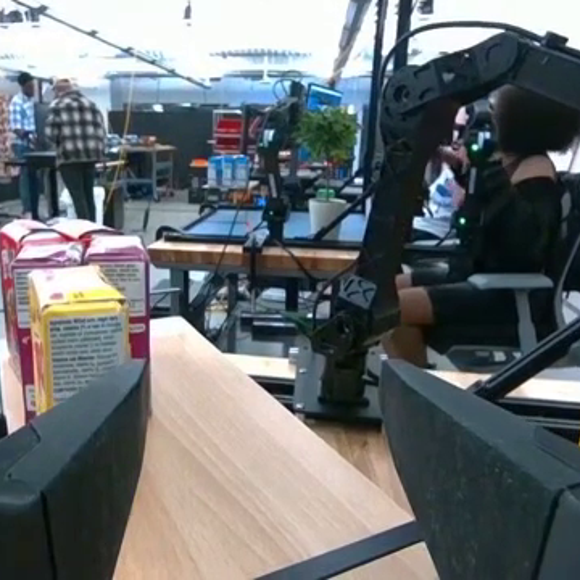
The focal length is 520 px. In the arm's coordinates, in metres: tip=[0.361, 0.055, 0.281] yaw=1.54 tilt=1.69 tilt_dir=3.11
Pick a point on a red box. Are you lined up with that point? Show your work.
Red box: pixel (47, 252)
Going straight down, the gripper lands: below the image
Gap right in the image: about -0.126 m
Gap up in the image: about 0.235 m
Image right, in the arm's axes = (cos(yaw), sin(yaw)) = (cos(1.54), sin(1.54)) = (0.031, 1.000)
Image up, in the arm's axes = (-sin(yaw), cos(yaw)) = (-1.000, 0.031)
Move = gap right * image right + gap up * image up = -0.126 * (0.031, 1.000) + 0.235 * (-1.000, 0.031) = (-0.239, -0.119) m
New position = tip + move = (0.361, 0.055) + (-0.239, -0.119) = (0.122, -0.064) m
Distance to move = sqrt((-0.239)^2 + (-0.119)^2) = 0.267 m
Lined up (within 0.02 m)? 0.267 >= 0.02, so no
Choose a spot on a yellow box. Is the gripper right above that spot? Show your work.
Yellow box: pixel (79, 306)
Going straight down, the gripper lands: below the image
Gap right in the image: about -0.078 m
Gap up in the image: about 0.134 m
Image right, in the arm's axes = (cos(yaw), sin(yaw)) = (cos(1.54), sin(1.54)) = (0.031, 1.000)
Image up, in the arm's axes = (-sin(yaw), cos(yaw)) = (-1.000, 0.031)
Move = gap right * image right + gap up * image up = -0.078 * (0.031, 1.000) + 0.134 * (-1.000, 0.031) = (-0.136, -0.074) m
New position = tip + move = (0.361, 0.055) + (-0.136, -0.074) = (0.225, -0.019) m
Distance to move = sqrt((-0.136)^2 + (-0.074)^2) = 0.155 m
Lined up (within 0.02 m)? 0.155 >= 0.02, so no
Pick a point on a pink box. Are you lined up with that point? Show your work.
Pink box: pixel (115, 252)
Going straight down, the gripper lands: below the image
Gap right in the image: about -0.084 m
Gap up in the image: about 0.243 m
Image right, in the arm's axes = (cos(yaw), sin(yaw)) = (cos(1.54), sin(1.54)) = (0.031, 1.000)
Image up, in the arm's axes = (-sin(yaw), cos(yaw)) = (-1.000, 0.031)
Move = gap right * image right + gap up * image up = -0.084 * (0.031, 1.000) + 0.243 * (-1.000, 0.031) = (-0.246, -0.076) m
New position = tip + move = (0.361, 0.055) + (-0.246, -0.076) = (0.115, -0.021) m
Distance to move = sqrt((-0.246)^2 + (-0.076)^2) = 0.257 m
Lined up (within 0.02 m)? 0.257 >= 0.02, so no
